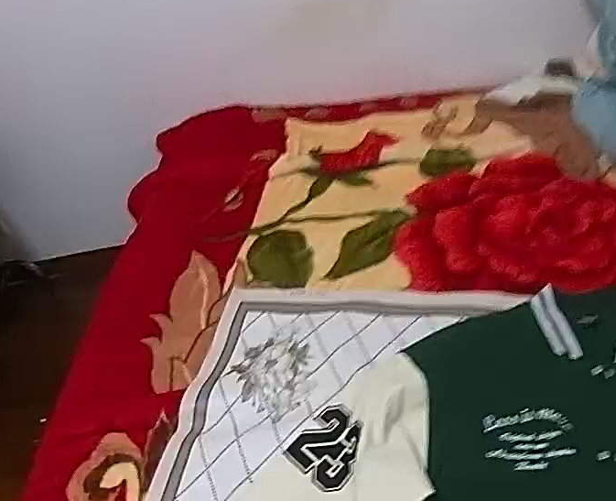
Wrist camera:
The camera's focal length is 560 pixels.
Check whether the distance from the camera to pixel (x=153, y=318) is below 0.74 metres. no
I need to know if pixel (x=42, y=45) is closer than 0.58 metres to the camera. no
Pixel (x=340, y=76) or pixel (x=8, y=377), farther from camera? pixel (x=8, y=377)
How far does pixel (x=493, y=194) lie from the point of view of this shot? ~0.98 metres
Which lies at a shorter distance from the camera: pixel (x=78, y=13) or pixel (x=558, y=93)? pixel (x=558, y=93)
How far off is pixel (x=8, y=377) from pixel (x=78, y=13)? ~1.13 metres
How far is pixel (x=42, y=45) located from pixel (x=340, y=76)? ~0.85 metres
